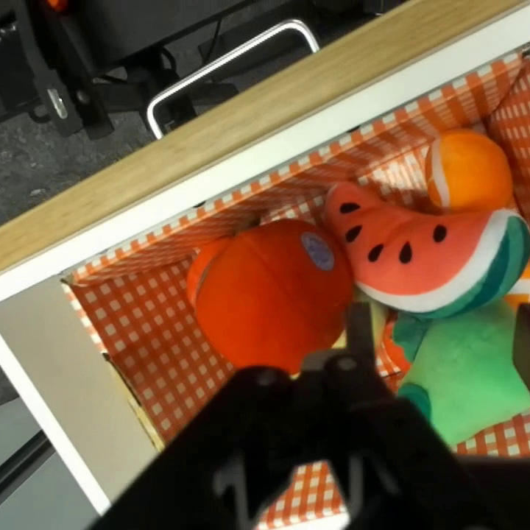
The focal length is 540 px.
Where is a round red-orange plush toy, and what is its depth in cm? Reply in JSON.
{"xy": [468, 177], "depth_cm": 27.7}
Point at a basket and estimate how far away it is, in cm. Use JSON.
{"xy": [124, 289], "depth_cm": 31.5}
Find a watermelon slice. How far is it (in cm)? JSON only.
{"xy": [436, 263], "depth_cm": 23.5}
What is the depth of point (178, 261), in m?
0.35
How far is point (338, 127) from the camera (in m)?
0.23
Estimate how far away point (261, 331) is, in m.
0.25
